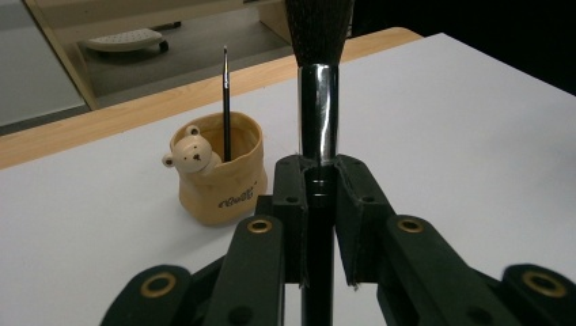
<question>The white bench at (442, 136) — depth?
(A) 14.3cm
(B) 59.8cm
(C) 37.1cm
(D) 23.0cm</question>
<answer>(C) 37.1cm</answer>
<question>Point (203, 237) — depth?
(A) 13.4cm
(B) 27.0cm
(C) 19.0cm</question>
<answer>(B) 27.0cm</answer>
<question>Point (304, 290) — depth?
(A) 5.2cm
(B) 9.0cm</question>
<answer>(B) 9.0cm</answer>
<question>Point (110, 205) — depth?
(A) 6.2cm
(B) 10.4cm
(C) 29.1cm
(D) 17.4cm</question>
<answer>(C) 29.1cm</answer>
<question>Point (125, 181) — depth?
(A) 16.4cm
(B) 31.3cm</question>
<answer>(B) 31.3cm</answer>
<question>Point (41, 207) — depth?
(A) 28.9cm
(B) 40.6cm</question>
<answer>(A) 28.9cm</answer>
